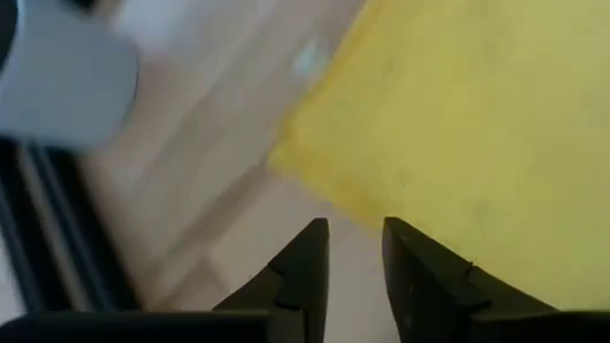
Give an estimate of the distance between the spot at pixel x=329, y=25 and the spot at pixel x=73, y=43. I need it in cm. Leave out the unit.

15.6

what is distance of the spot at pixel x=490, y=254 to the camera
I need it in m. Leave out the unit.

0.147

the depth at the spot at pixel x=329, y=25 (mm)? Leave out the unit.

200

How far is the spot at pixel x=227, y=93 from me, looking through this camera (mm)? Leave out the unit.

225

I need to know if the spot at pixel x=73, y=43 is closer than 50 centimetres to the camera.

Yes

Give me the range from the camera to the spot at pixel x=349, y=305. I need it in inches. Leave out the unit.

6.7

